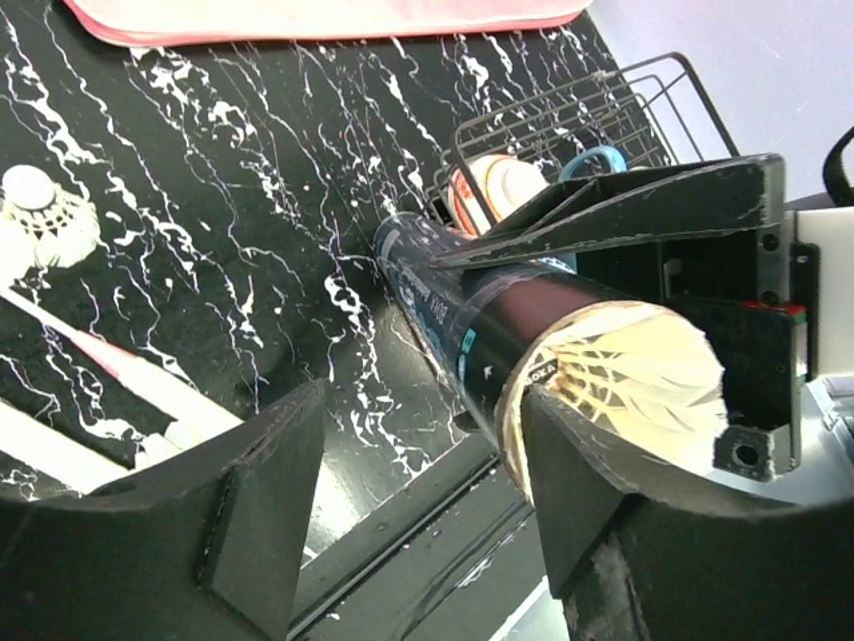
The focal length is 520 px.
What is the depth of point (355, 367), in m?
0.483
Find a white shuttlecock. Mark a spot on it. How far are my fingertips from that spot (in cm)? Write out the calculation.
Where the fingertips would meet: at (422, 393), depth: about 14.9 cm
White shuttlecock: at (60, 226), depth: about 37.0 cm
Ahead = object depth - fingertip depth = 37.0 - 14.9 = 22.1 cm
Right of the fingertips: about -26.3 cm
Down from the fingertips: about -9.1 cm
Distance = sqrt(ahead^2 + right^2 + down^2) = sqrt(22.1^2 + (-26.3)^2 + (-9.1)^2) = 35.5 cm
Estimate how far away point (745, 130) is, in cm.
74.4
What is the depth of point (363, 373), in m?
0.485
